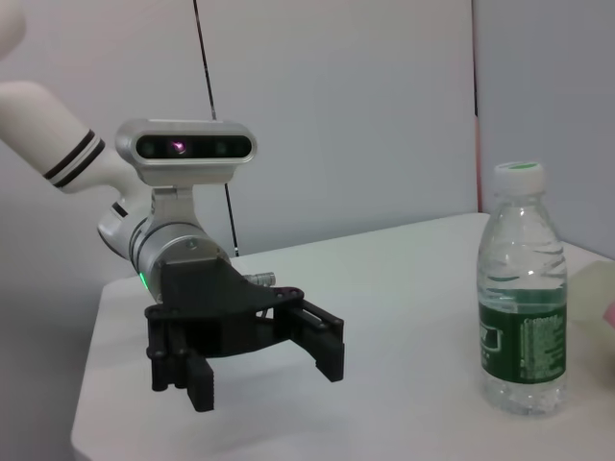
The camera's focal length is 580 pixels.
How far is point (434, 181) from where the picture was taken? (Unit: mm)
Approx. 952 millimetres
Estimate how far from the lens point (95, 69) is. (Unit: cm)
Approx. 80 centimetres
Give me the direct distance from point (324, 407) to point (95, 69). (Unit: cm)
Approx. 58 centimetres
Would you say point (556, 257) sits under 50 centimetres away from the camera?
Yes
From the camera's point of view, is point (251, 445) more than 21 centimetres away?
Yes
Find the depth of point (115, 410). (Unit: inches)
Approx. 19 inches
